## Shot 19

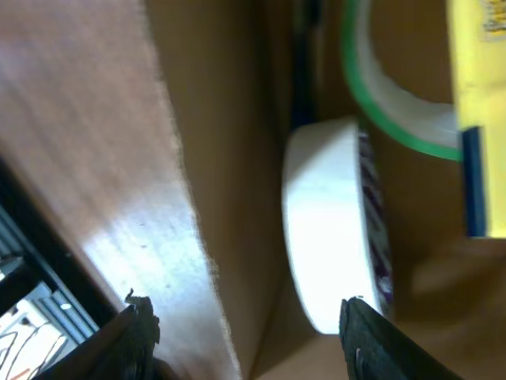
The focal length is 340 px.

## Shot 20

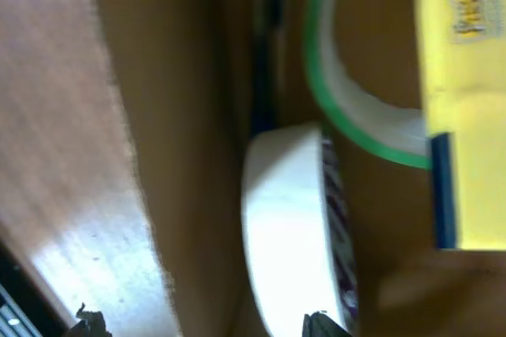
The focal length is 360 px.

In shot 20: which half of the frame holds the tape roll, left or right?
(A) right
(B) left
A
